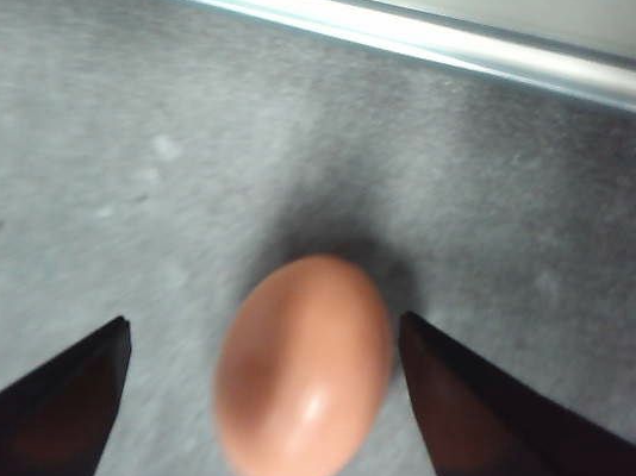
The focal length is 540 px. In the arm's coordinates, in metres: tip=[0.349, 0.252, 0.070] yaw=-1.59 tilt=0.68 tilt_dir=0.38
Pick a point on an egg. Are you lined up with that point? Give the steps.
Egg: pixel (305, 369)
Spot straight below the gripper: (275, 332)
Error right in the picture ≈ 0.007 m
Error up in the picture ≈ -0.008 m
Picture right, in the arm's axes = (cos(yaw), sin(yaw)) = (cos(-1.59), sin(-1.59)) = (-0.019, -1.000)
Picture up, in the arm's axes = (-sin(yaw), cos(yaw)) = (1.000, -0.019)
Move = error right × picture right + error up × picture up = 0.007 × (-0.019, -1.000) + (-0.008) × (1.000, -0.019) = (-0.008, -0.007) m
Target = tip + move = (0.349, 0.252) + (-0.008, -0.007) = (0.341, 0.245) m
Distance to move = √((-0.008)² + (-0.007)²) = 0.011 m
Lined up (within 0.02 m)? 0.011 < 0.02, so yes
